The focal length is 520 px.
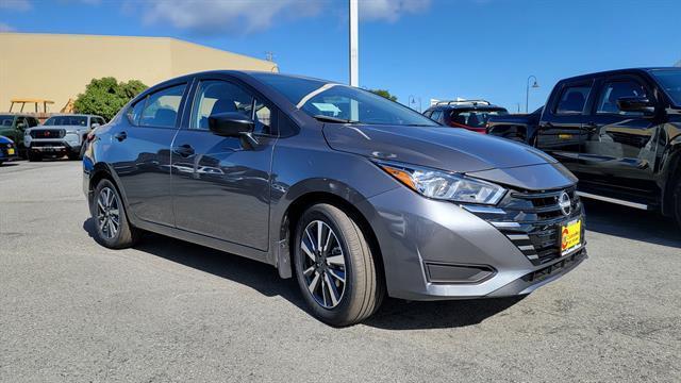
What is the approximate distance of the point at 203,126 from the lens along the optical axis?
396 cm

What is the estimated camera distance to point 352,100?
161 inches

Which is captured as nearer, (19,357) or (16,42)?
(19,357)

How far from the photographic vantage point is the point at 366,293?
2.90m

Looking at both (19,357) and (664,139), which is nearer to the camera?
(19,357)

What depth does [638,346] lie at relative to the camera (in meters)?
2.84

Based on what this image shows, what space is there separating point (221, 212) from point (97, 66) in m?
55.1

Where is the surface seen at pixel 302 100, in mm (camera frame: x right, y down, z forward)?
(-263, -632, 3590)

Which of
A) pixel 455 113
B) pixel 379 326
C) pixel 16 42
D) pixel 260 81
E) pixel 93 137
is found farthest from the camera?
pixel 16 42

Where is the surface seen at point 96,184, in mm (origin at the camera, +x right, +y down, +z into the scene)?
(-2449, -69, 5180)

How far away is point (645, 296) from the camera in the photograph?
367cm

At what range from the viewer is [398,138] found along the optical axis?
10.1 ft

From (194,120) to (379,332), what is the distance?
2.20 metres

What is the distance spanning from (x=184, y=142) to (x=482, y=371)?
269 cm

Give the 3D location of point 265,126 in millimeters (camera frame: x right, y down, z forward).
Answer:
(-509, -444, 3502)

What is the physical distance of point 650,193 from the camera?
558 centimetres

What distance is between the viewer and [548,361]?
105 inches

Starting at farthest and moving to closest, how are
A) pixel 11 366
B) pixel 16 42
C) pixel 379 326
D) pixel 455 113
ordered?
pixel 16 42 → pixel 455 113 → pixel 379 326 → pixel 11 366

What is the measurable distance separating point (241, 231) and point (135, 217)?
60.5 inches

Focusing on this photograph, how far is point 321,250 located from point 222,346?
0.78m

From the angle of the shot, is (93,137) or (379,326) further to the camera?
(93,137)

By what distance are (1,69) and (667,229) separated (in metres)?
59.1

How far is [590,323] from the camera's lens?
10.4ft
